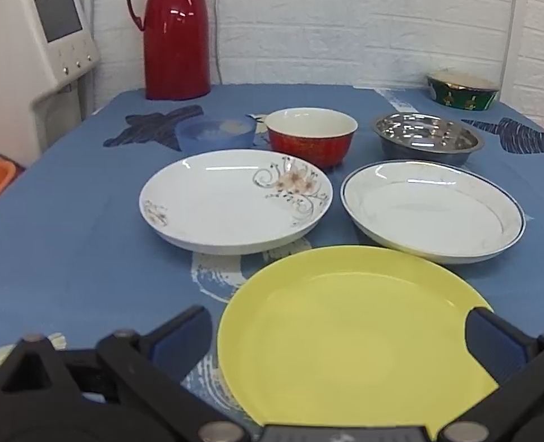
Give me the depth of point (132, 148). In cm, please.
about 57 cm
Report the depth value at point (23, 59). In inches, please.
about 25 in
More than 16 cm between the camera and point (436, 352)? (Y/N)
Y
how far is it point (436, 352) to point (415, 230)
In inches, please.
about 6 in
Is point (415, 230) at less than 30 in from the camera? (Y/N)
Y
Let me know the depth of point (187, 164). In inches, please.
about 18 in
